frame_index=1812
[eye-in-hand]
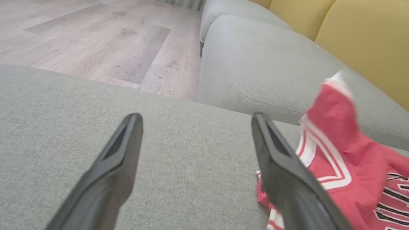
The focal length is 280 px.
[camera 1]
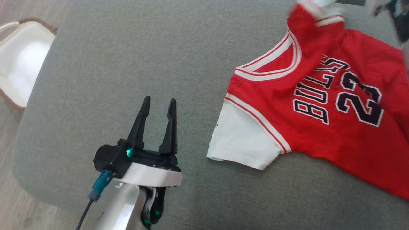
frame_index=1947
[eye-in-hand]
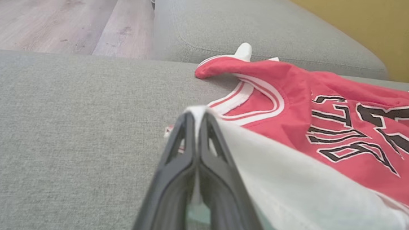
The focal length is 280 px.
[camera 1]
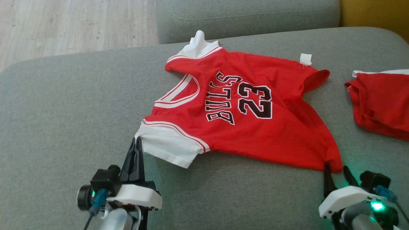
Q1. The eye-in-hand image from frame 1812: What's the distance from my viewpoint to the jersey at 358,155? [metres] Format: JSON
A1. {"result_m": 0.336}

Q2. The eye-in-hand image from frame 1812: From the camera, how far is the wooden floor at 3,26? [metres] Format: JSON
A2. {"result_m": 1.395}

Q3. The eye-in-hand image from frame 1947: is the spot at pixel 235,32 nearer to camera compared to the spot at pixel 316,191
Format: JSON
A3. {"result": false}

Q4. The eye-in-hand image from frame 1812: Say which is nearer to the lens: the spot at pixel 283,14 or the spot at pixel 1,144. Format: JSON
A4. {"result": "spot at pixel 1,144"}

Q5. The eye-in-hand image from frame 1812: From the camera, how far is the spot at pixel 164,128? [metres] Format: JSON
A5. {"result_m": 0.330}

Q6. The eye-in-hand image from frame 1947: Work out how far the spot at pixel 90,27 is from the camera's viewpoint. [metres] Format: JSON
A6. {"result_m": 1.425}

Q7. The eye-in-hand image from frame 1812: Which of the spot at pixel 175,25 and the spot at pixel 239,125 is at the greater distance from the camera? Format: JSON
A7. {"result": "spot at pixel 175,25"}

